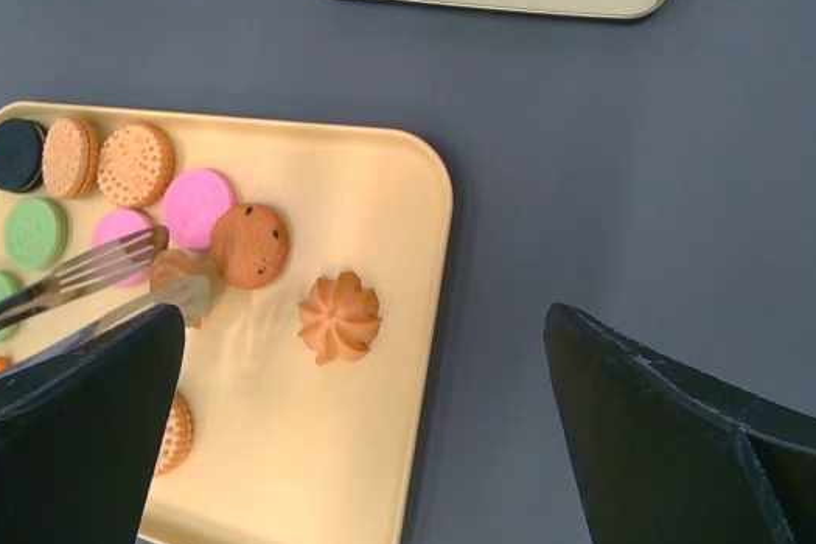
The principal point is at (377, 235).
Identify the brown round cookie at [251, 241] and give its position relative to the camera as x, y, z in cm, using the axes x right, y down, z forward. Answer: -6.3, 0.3, 30.5
